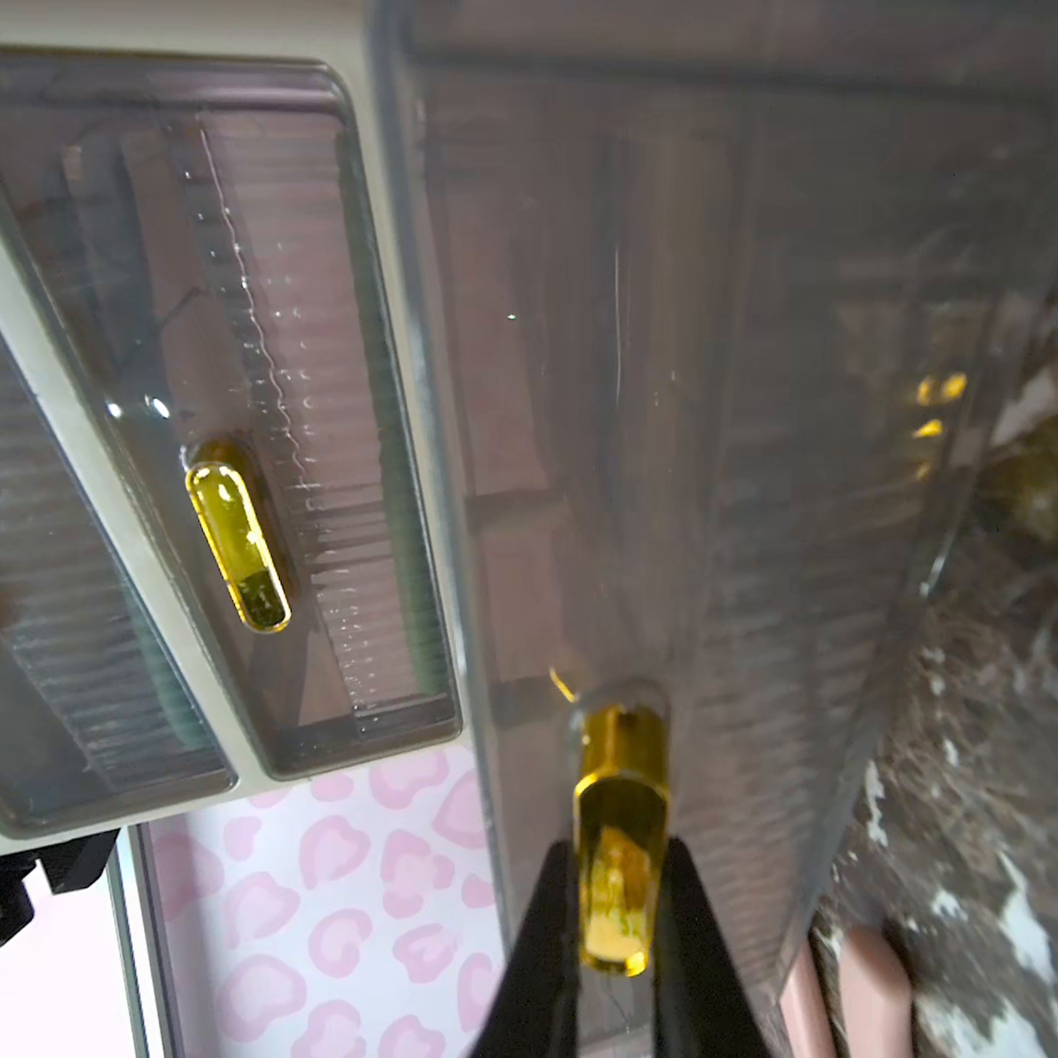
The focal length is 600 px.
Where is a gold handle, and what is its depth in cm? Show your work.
Pixel: (219, 491)
Edge pixels: (207, 443), (263, 632)
Size in pixels = sqrt((263 - 207)^2 + (632 - 443)^2) = 197 px
True size: about 4.9 cm
Depth = focal length * true size / size in pixels = 600 * 4.9 / 197 = 14.9 cm
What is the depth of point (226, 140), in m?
0.115
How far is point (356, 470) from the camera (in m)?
0.154
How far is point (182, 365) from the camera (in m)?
0.131
